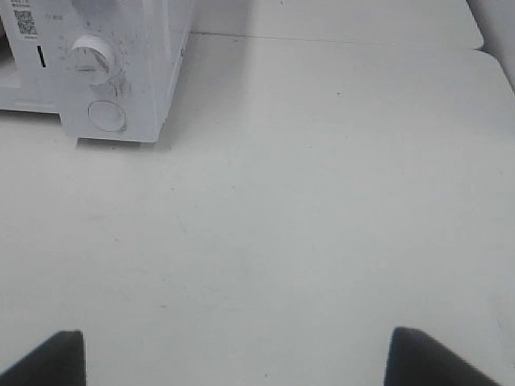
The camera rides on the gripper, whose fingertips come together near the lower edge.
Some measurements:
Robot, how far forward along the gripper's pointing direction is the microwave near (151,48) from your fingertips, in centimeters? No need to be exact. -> Still 38 centimeters.
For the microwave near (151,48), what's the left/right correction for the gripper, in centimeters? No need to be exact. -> Just about 6 centimeters left.
